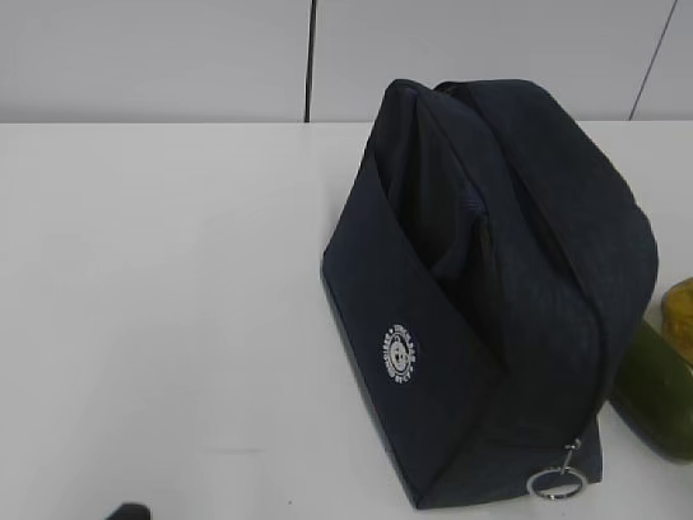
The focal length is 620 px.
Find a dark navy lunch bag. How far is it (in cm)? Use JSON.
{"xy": [489, 305], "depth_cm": 31.0}
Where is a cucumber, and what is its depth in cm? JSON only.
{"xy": [656, 389], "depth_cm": 40.0}
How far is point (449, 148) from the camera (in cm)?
34.6
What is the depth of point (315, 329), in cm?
46.0
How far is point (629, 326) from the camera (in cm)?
30.6
